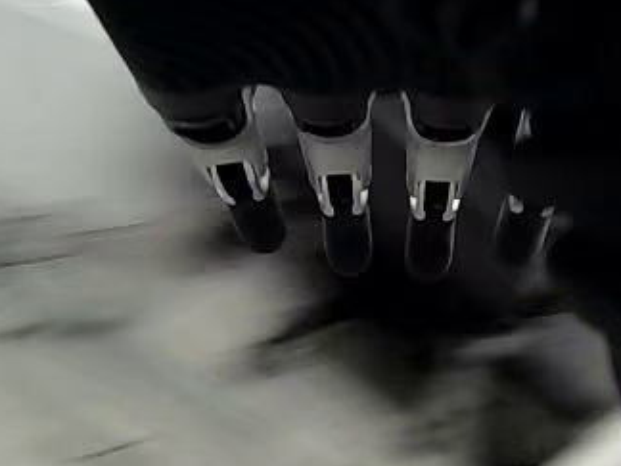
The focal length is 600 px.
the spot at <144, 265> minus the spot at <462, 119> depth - 77.0 centimeters
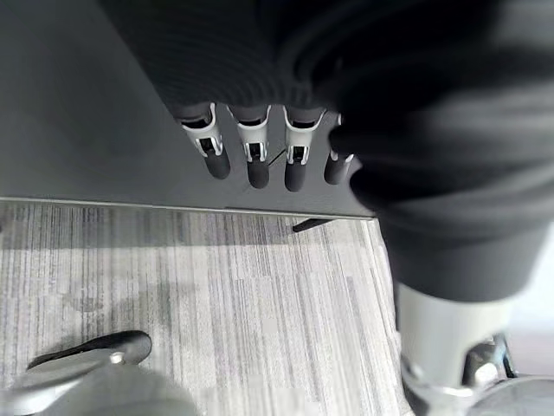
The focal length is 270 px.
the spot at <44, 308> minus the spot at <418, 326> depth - 38.4 centimeters
